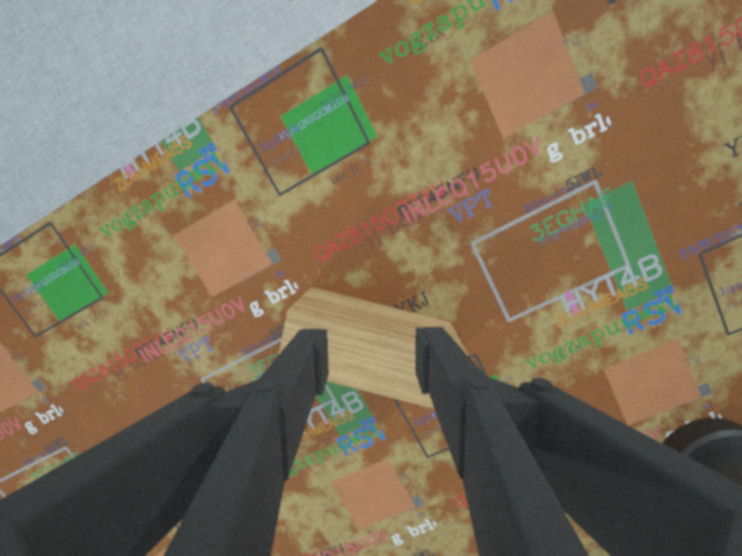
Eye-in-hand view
gripper advance to level with the point at (23, 307) (millimeters): 172
fingertips to the block at pixel (365, 342) along approach axis (millimeters): 84
the point at (641, 299) approach-axis distance ahead of gripper (millimeters): 139
the block at pixel (365, 342) sideways correction (millimeters; use signs: + is right): -4
left-right and up-down from the gripper axis to the point at (521, 129) (millimeters; use signs: + is right and down): (+118, -127)
the point at (521, 129) depth estimate (millimeters): 248
the point at (23, 307) side relative to gripper (left/right): left
